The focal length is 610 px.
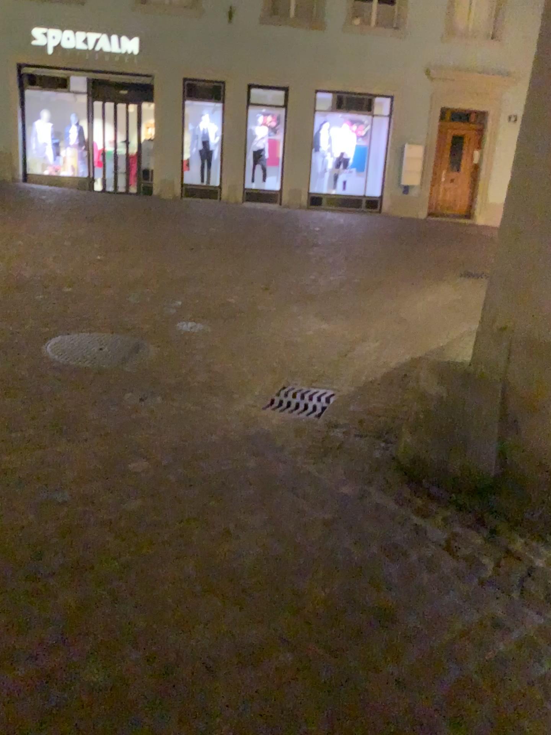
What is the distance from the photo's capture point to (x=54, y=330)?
4445 millimetres

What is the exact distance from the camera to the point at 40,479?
8.21 ft

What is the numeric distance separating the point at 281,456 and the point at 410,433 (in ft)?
2.07

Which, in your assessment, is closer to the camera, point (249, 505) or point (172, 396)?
point (249, 505)

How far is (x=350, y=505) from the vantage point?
2.58 metres

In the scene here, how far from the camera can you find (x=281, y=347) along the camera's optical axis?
466cm

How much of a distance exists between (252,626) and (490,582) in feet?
3.10

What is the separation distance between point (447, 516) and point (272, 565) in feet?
2.87

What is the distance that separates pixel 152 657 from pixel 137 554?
47 centimetres

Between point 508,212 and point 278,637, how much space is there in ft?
6.56

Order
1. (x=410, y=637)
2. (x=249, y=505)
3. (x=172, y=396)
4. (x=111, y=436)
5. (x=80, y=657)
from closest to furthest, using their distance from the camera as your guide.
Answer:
(x=80, y=657) → (x=410, y=637) → (x=249, y=505) → (x=111, y=436) → (x=172, y=396)

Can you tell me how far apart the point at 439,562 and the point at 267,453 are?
1.00 metres

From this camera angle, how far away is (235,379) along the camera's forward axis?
396cm

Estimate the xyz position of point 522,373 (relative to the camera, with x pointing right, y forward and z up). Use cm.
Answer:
(110, 269, -6)

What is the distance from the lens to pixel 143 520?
7.55 feet

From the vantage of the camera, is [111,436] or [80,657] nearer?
[80,657]

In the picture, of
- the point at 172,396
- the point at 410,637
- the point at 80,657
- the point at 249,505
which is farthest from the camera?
the point at 172,396

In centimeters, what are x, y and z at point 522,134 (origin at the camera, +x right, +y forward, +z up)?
(104, 255, 94)

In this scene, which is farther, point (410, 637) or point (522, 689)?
point (410, 637)

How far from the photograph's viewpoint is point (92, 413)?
319cm

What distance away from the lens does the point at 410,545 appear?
7.75 ft

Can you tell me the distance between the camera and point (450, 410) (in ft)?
9.01

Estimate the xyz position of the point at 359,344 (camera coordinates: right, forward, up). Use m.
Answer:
(0.67, 4.79, 0.12)
